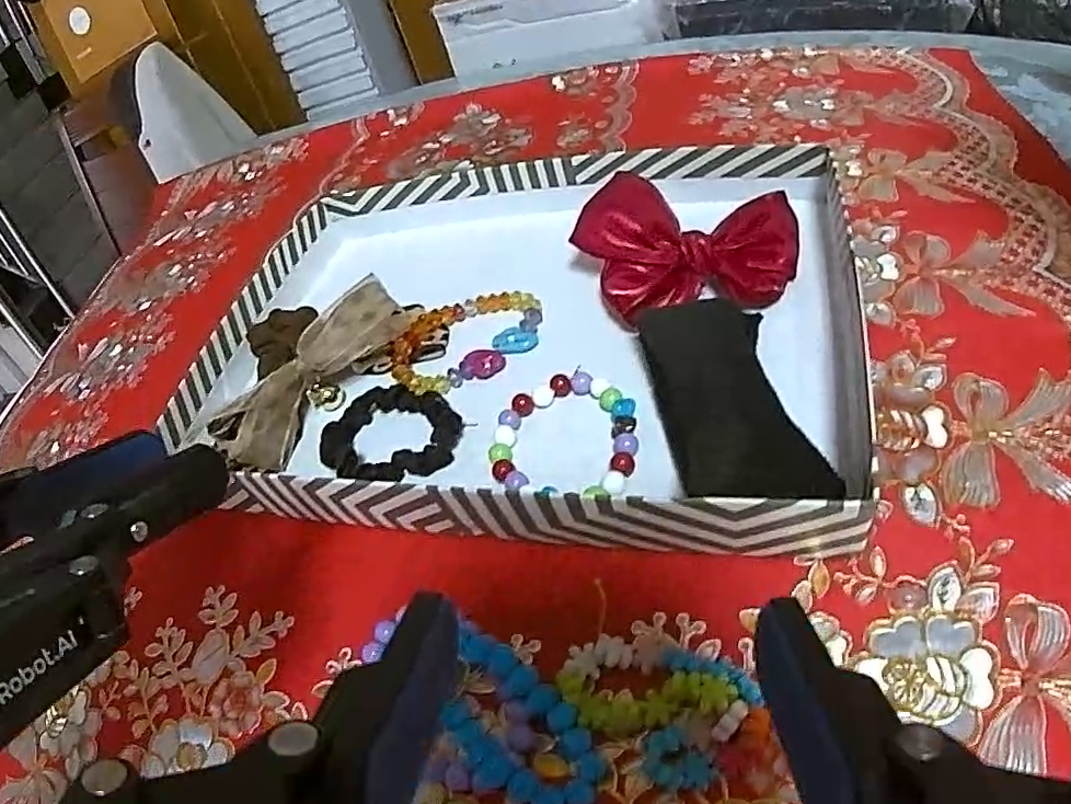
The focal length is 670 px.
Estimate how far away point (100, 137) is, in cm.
102.3
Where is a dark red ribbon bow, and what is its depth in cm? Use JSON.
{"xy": [657, 262], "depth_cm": 30.9}
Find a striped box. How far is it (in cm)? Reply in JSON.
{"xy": [663, 525], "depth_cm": 21.5}
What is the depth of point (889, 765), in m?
0.072
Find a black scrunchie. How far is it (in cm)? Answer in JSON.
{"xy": [383, 401], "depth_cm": 29.9}
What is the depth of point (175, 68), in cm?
91.6
